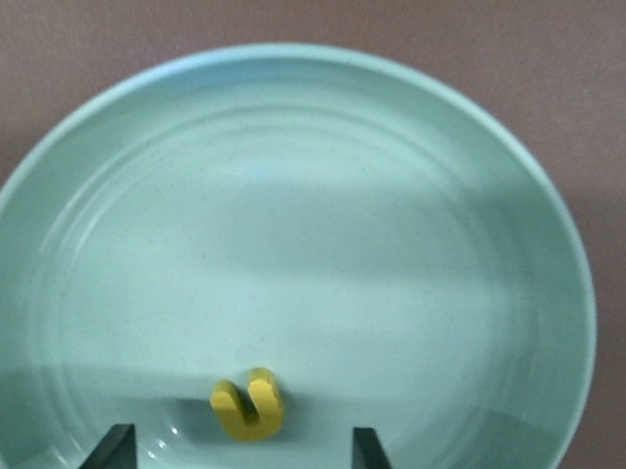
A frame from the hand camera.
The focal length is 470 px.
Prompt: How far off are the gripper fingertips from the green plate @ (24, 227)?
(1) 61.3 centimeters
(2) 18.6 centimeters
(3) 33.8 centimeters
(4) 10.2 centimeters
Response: 4

